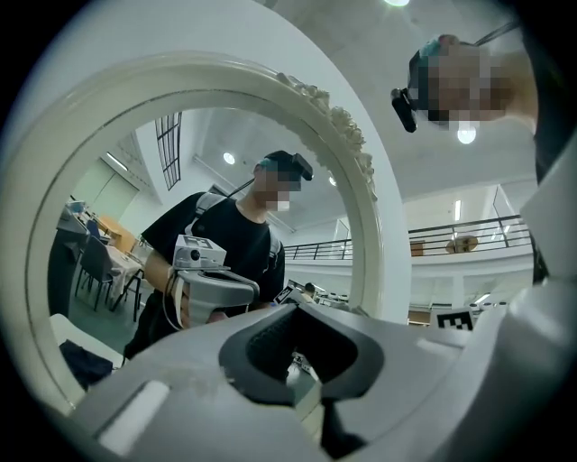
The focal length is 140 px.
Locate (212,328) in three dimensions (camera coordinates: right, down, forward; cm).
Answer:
(-4.5, 5.3, 6.2)

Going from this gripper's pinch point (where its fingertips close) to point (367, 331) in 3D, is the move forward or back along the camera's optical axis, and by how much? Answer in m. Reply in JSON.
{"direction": "back", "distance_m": 0.052}

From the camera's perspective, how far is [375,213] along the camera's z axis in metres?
0.257

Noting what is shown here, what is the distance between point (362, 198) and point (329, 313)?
250mm

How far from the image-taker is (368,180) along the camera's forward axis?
24.8 centimetres

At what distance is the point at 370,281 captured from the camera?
0.808 feet

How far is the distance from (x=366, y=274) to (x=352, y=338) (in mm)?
239

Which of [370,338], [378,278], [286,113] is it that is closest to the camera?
[370,338]

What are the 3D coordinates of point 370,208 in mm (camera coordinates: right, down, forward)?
(166, -53, 257)

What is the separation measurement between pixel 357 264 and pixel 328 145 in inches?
9.87

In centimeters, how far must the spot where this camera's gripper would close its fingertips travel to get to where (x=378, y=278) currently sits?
21.5

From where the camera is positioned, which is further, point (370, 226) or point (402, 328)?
point (370, 226)

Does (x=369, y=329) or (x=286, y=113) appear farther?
(x=286, y=113)

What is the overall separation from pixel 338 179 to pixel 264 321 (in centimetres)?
28.6

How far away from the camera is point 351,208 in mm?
281

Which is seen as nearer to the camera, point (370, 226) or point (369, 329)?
point (369, 329)

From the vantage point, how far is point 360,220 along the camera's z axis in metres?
0.273

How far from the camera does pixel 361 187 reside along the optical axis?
0.255 meters

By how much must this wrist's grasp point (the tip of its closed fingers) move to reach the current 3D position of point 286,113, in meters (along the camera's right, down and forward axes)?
(-0.016, -0.249, 0.067)

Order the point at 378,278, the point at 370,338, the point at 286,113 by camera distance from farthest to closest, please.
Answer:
the point at 378,278
the point at 286,113
the point at 370,338

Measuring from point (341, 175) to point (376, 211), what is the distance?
107mm

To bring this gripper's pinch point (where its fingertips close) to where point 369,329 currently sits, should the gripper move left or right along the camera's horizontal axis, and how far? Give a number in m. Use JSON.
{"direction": "right", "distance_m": 0.035}

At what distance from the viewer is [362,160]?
9.32 inches

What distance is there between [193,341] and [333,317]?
0.268 feet

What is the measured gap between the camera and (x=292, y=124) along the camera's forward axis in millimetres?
200

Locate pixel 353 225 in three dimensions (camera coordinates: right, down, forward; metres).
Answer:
(0.138, -0.020, 0.283)

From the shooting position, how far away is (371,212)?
0.845 ft
